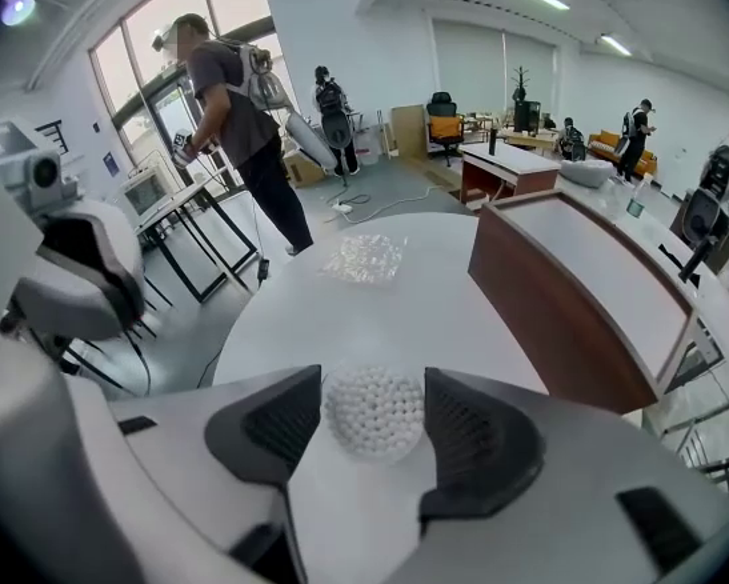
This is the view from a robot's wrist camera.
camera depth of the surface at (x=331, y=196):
222 centimetres
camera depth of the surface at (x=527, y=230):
14 centimetres
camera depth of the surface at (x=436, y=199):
173 centimetres
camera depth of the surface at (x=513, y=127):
276 centimetres
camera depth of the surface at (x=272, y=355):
22 centimetres
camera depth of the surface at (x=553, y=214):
15 centimetres
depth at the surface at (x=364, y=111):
254 centimetres
